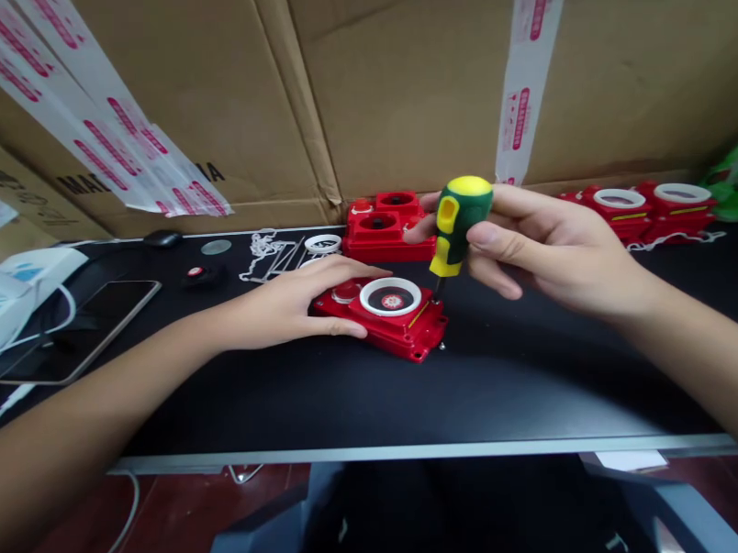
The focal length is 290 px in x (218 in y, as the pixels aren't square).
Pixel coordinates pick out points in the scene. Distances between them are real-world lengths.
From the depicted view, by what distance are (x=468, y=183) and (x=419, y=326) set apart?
0.16 m

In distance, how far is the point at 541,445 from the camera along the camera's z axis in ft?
0.72

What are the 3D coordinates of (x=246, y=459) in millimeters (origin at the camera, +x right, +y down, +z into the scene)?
(-94, 187, 224)

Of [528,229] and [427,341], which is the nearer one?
[528,229]

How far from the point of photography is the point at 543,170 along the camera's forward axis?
0.40m

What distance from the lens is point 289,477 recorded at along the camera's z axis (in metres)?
0.84

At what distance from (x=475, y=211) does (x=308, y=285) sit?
0.497 ft

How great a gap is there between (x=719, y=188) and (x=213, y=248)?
729mm

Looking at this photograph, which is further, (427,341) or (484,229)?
(427,341)

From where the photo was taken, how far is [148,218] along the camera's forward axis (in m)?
0.47

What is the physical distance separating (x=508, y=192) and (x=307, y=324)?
19.8 cm

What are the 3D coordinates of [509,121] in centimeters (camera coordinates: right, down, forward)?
(17.3, -25.1, 34.6)

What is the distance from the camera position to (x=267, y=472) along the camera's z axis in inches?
33.75

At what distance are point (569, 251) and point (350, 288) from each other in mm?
180

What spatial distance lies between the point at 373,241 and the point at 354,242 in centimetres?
2.4

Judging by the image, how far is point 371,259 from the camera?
0.37m

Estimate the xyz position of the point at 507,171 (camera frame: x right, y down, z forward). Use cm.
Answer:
(19.7, -19.6, 40.0)

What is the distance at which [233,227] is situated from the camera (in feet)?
1.60

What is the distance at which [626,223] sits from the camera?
0.34 metres

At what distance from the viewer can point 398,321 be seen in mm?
233
